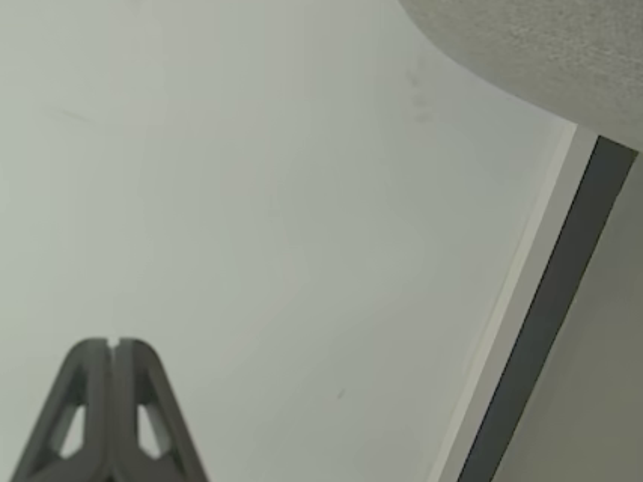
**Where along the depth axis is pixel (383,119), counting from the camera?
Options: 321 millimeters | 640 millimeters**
640 millimeters

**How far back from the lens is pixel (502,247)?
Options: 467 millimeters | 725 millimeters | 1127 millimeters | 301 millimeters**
725 millimeters

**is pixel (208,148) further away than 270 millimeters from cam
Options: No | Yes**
Yes

